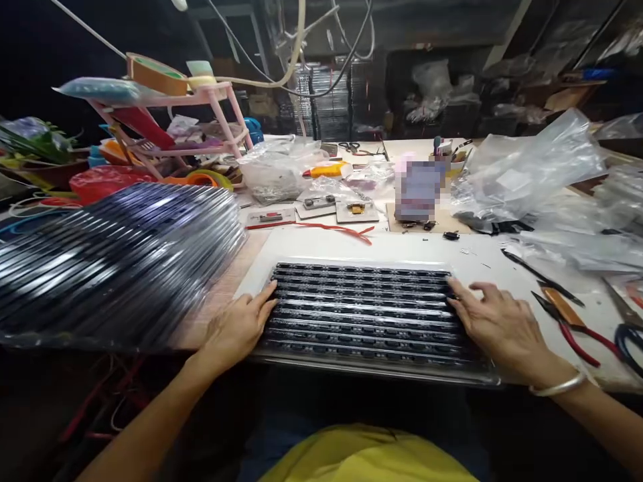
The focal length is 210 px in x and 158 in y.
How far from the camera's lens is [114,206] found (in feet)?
1.17

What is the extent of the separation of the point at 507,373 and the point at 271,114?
164.24 inches

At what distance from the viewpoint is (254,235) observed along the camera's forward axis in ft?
1.68

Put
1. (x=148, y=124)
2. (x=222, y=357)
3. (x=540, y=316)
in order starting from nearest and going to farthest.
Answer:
(x=222, y=357), (x=540, y=316), (x=148, y=124)

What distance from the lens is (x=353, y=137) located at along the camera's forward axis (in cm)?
232.0

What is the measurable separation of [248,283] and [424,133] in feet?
9.18

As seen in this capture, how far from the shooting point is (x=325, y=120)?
230.9cm

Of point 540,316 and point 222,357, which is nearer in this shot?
point 222,357

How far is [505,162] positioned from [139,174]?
993mm

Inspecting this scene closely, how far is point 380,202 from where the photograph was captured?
59.8 centimetres

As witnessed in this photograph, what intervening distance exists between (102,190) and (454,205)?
0.93m

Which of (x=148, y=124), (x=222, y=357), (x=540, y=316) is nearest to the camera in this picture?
(x=222, y=357)

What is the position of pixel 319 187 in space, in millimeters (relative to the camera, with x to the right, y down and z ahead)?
(-5, -209, 606)

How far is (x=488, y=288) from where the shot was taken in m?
0.28

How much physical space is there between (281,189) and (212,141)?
0.734ft

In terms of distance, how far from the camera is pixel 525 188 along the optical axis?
1.457 feet

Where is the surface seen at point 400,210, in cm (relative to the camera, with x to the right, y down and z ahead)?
(18.3, -9.4, 47.7)

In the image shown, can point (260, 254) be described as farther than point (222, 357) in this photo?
Yes

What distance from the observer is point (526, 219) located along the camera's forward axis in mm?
458

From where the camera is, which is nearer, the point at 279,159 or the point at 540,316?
the point at 540,316

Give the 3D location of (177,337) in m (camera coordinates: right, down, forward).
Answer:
(-0.223, 0.199, 0.333)

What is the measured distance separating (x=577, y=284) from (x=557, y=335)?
139 mm

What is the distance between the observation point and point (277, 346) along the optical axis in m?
0.29
